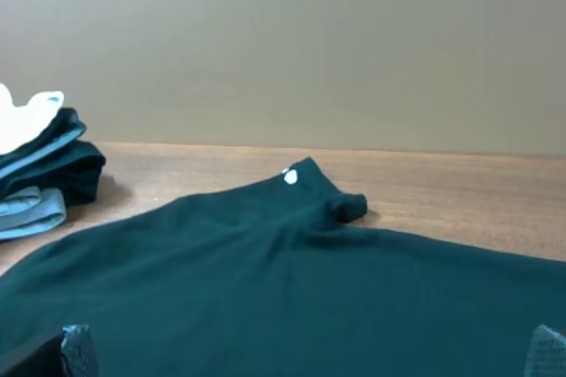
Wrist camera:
the T-shirt located at (289, 324) offset from the jaw tips along pointing direction: 21.1 centimetres.
required lateral move for the T-shirt located at (289, 324): Left.
